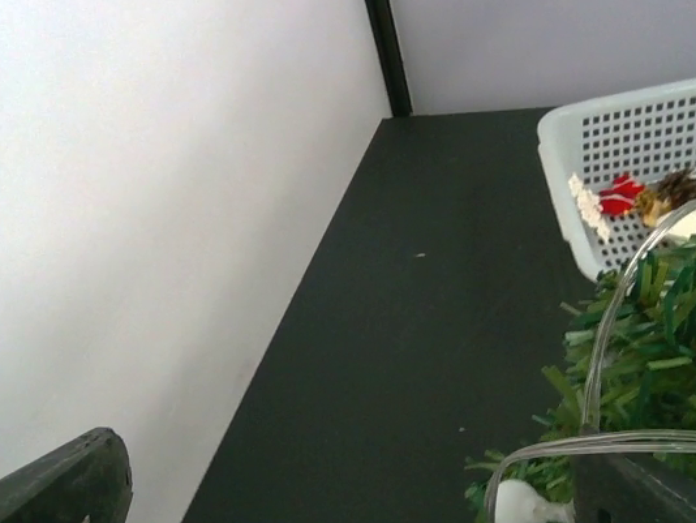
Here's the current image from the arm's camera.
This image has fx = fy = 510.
Distance to the spot at pixel [419, 110] exceeds distance to the spot at pixel [661, 209] by how much in inches? Answer: 15.1 inches
Distance to the spot at pixel [555, 193] exceeds distance to the spot at pixel [102, 385] by how much in inches? Answer: 3.6 inches
Distance to the spot at pixel [408, 354] exceeds distance to the spot at pixel [435, 453] by how much in inches? Answer: 3.2 inches
What is the distance between the camera and the spot at pixel [26, 441] in inches? Answer: 12.9 inches
